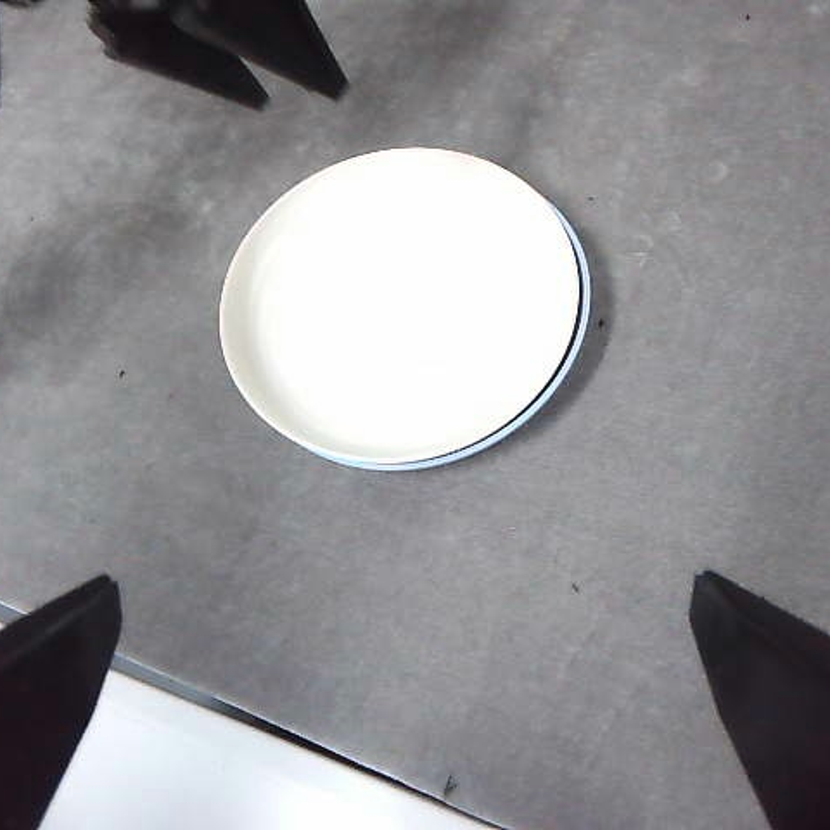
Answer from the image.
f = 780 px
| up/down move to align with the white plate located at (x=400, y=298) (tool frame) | down 3 cm |
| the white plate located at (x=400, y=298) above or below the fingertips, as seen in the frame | above |
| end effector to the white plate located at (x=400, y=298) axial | 35 cm |
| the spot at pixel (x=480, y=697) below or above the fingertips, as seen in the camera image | below |
